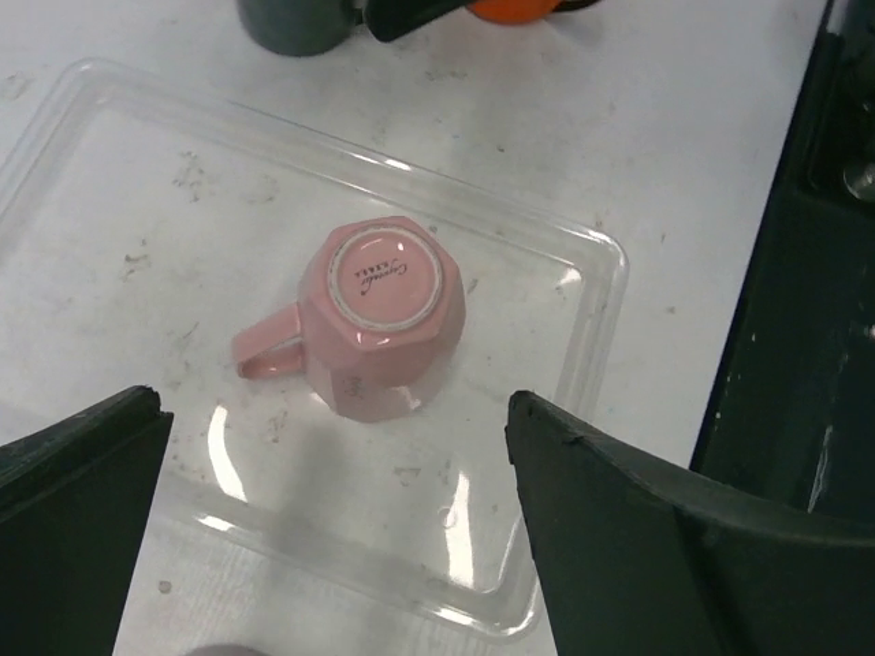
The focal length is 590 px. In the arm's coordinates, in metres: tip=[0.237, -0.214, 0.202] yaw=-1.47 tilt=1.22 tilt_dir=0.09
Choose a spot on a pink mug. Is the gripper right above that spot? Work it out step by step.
Pink mug: pixel (369, 328)
Going straight down, the gripper lands at: (330, 478)
Offset right in the picture ≈ 0.014 m
Offset up in the picture ≈ 0.048 m
Picture right, in the arm's axes = (cos(yaw), sin(yaw)) = (cos(-1.47), sin(-1.47)) = (0.101, -0.995)
Picture up, in the arm's axes = (-sin(yaw), cos(yaw)) = (0.995, 0.101)
Move = offset right * picture right + offset up * picture up = 0.014 * (0.101, -0.995) + 0.048 * (0.995, 0.101) = (0.049, -0.009) m
Goal = tip + move = (0.237, -0.214) + (0.049, -0.009) = (0.286, -0.223) m
Distance to move = sqrt(0.049^2 + (-0.009)^2) = 0.050 m
Lined up (within 0.02 m)? 0.050 >= 0.02, so no
